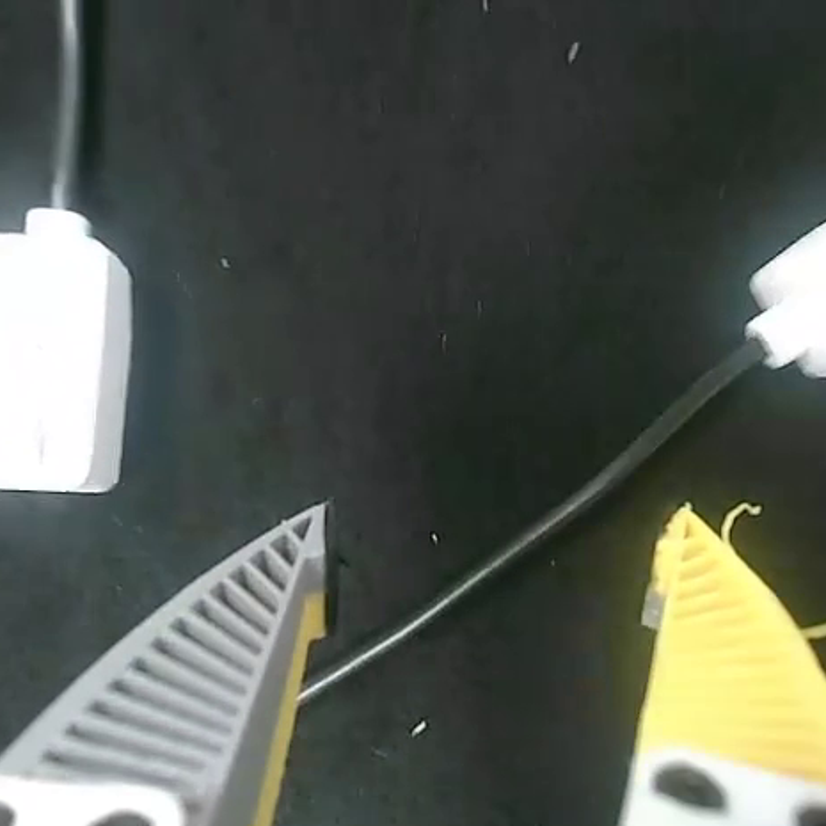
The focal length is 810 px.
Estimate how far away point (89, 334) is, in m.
0.157
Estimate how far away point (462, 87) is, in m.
0.188
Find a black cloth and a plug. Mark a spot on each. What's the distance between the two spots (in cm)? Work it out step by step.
Black cloth: pixel (437, 253), depth ≈ 18.2 cm
Plug: pixel (34, 359), depth ≈ 15.5 cm
Difference across the image ≈ 8.2 cm
Depth difference = 18.2 − 15.5 = 2.7 cm
Distance = √(difference across the image² + depth difference²) = √(8.2² + 2.7²) = 8.6 cm
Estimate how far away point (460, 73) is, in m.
0.189
